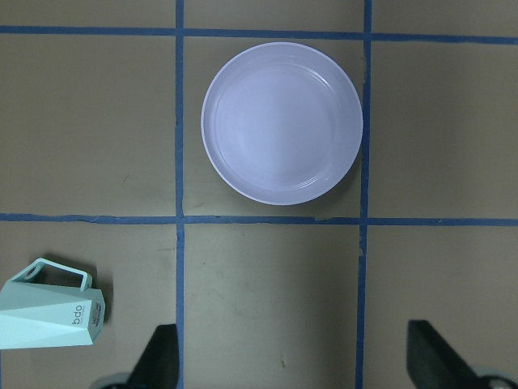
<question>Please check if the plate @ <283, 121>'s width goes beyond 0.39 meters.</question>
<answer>no</answer>
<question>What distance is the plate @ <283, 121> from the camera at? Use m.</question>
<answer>0.488 meters</answer>
